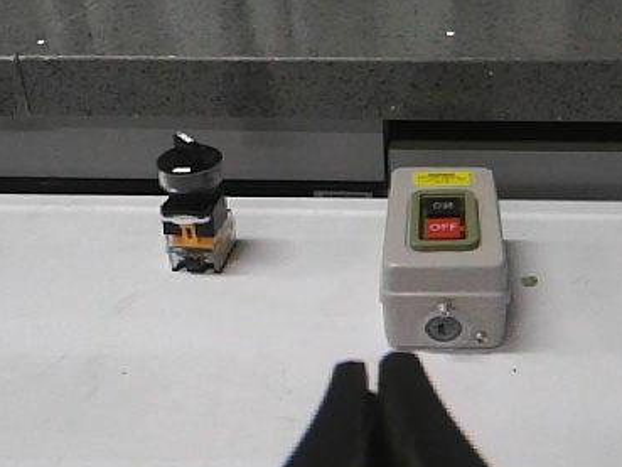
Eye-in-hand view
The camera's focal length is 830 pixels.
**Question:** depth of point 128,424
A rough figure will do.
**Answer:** approximately 0.37 m

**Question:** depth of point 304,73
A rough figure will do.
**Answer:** approximately 0.49 m

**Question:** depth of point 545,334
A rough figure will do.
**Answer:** approximately 0.40 m

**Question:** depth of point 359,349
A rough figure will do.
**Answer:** approximately 0.40 m

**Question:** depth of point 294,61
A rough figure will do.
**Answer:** approximately 0.49 m

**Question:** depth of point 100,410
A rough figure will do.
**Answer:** approximately 0.38 m

